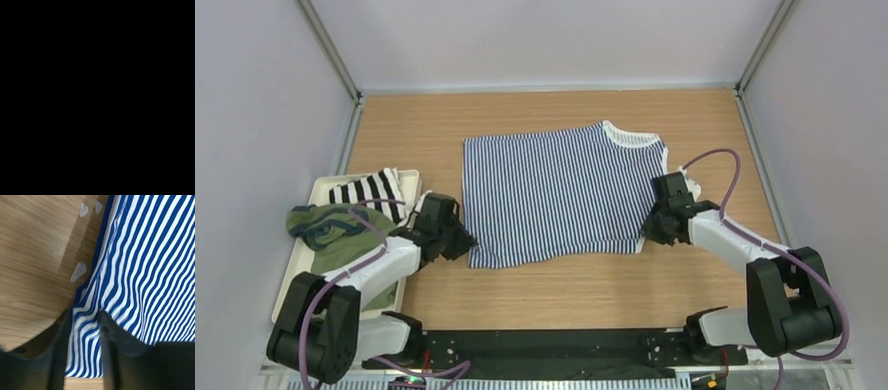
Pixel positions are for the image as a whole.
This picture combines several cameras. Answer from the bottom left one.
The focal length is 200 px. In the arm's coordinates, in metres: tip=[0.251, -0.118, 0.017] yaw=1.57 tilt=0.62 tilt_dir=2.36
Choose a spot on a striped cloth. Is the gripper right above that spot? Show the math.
Striped cloth: pixel (169, 259)
Spot straight below the gripper: (85, 313)
Gap right in the image ≈ 0.080 m
Gap up in the image ≈ 0.032 m
Image right, in the arm's axes = (cos(yaw), sin(yaw)) = (cos(1.57), sin(1.57)) = (0.001, 1.000)
Image up, in the arm's axes = (-sin(yaw), cos(yaw)) = (-1.000, 0.001)
Move = gap right × image right + gap up × image up = 0.080 × (0.001, 1.000) + 0.032 × (-1.000, 0.001) = (-0.032, 0.080) m
Goal = tip + move = (0.251, -0.118) + (-0.032, 0.080) = (0.219, -0.038) m
Length of the move = √((-0.032)² + 0.080²) = 0.086 m
Lined up (within 0.02 m)? 0.086 ≥ 0.02, so no
